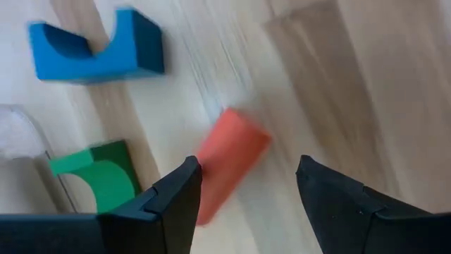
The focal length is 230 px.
<question>On the horizontal interval spanning the centers of the blue arch block near (101, 56) and the red cylinder near (229, 158), which end, right or left, is the blue arch block near (101, 56) at?</question>
<answer>left</answer>
<question>If this photo were printed on thin paper and held up to a light, would the red cylinder near (229, 158) look to the right or left of the green arch block near (99, 176) when seen from the front?</question>
<answer>right</answer>
<question>Which side of the photo, top or bottom, should a crop start from so that the green arch block near (99, 176) disappears before the blue arch block near (101, 56)?</question>
<answer>bottom</answer>
<question>To lose sight of the green arch block near (99, 176) as quickly as possible by panning, which way should the camera go, left or right?</question>
<answer>right</answer>
<question>From the camera's view, which way would the blue arch block near (101, 56) have to be slid to move it away from the gripper, right or left?</question>
<answer>left</answer>
